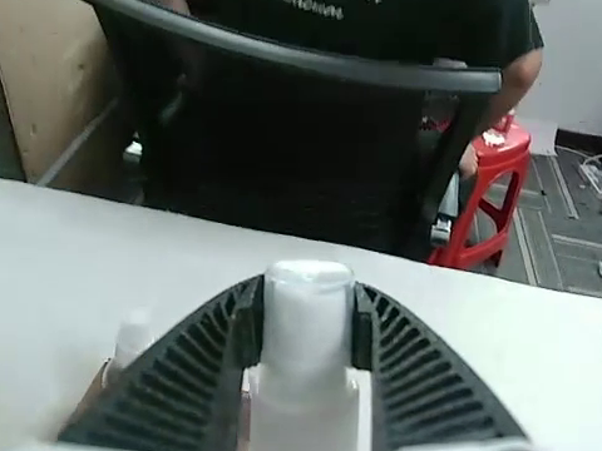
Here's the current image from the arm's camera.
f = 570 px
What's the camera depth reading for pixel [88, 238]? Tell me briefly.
Approximately 59.0 centimetres.
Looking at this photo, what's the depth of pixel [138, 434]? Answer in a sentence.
That's 8.7 centimetres.
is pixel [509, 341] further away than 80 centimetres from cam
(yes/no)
no
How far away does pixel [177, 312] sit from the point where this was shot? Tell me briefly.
Looks like 52.9 centimetres.
